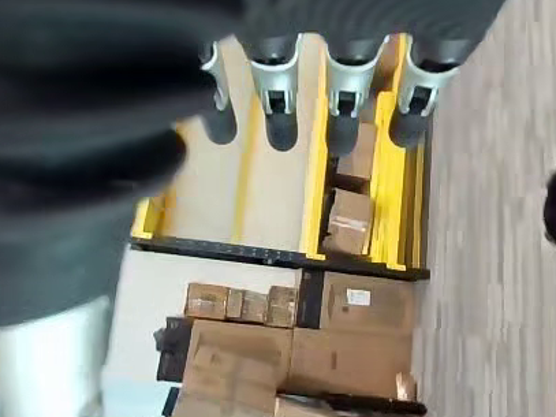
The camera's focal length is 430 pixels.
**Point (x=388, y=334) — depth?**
Somewhere near 72.8 in.

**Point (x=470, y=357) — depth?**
Somewhere near 57.4 in.

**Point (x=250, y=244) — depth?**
Somewhere near 81.9 in.

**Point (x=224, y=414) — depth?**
Somewhere near 55.9 in.

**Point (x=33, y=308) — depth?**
Somewhere near 3.5 in.

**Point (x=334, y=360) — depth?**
Somewhere near 71.1 in.

